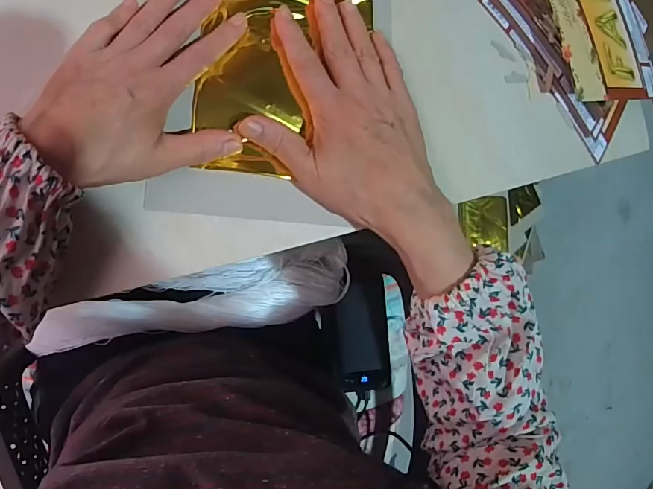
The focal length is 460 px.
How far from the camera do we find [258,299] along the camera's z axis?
46.3 centimetres

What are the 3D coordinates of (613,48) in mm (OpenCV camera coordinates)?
(298, -187, 359)

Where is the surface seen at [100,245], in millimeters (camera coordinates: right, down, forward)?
(-142, 0, 264)

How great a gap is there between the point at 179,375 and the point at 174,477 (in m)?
0.17

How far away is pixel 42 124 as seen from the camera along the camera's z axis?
207mm

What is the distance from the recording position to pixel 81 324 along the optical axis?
1.416 ft

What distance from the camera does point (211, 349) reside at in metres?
0.44

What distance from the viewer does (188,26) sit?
0.26m

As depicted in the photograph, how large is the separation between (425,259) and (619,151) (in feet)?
0.98

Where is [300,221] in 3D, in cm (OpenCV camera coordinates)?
(-1.8, -1.5, 30.9)

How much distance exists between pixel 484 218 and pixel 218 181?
737 mm

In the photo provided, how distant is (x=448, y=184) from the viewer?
338 millimetres

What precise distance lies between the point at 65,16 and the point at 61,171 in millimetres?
129

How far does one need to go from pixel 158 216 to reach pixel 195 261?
0.125 feet

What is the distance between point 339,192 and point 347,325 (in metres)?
0.36

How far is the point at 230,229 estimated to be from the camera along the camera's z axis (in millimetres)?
294

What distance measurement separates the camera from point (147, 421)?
0.32m

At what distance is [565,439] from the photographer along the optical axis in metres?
1.57
